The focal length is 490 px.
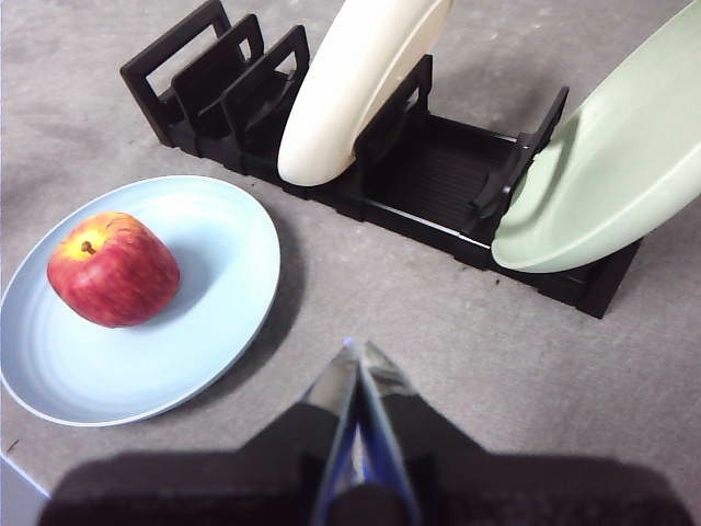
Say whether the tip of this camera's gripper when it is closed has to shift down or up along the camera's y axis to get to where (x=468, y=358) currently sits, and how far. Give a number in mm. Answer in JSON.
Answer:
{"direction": "down", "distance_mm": 35}

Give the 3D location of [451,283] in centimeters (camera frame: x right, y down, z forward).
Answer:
(6.4, 1.5, 33.9)

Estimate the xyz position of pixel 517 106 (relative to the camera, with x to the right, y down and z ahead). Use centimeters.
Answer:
(13.8, -13.5, 43.2)

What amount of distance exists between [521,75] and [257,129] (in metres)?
0.245

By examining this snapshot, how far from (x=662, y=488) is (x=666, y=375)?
275 mm

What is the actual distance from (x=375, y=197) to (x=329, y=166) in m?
0.075

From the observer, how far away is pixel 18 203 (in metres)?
0.442

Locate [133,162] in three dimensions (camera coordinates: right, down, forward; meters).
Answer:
(-0.207, -0.090, 0.454)

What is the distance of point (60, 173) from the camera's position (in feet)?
1.503

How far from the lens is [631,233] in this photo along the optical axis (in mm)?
208

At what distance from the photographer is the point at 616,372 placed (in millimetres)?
290

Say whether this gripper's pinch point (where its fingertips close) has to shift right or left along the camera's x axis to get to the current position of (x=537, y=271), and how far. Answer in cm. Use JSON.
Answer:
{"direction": "right", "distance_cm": 9.2}

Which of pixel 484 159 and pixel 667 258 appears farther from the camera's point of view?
pixel 484 159

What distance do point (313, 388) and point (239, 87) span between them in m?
0.325

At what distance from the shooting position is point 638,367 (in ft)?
0.953

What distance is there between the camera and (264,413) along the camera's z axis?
304 mm

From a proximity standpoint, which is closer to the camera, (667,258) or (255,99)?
(667,258)

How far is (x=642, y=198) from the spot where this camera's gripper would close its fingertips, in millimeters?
135

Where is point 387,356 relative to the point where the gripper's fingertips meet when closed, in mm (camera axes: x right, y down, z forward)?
(18, 35, 181)

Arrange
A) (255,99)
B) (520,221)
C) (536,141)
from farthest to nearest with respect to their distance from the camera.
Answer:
(255,99), (520,221), (536,141)

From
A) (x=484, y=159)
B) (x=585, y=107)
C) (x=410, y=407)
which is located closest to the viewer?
(x=410, y=407)

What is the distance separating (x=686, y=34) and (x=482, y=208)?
0.160m

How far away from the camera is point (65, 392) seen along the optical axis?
317 mm

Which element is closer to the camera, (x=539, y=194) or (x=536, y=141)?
(x=536, y=141)

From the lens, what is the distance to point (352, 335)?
1.071 feet

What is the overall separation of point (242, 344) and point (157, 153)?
243mm

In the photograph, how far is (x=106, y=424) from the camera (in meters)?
0.286
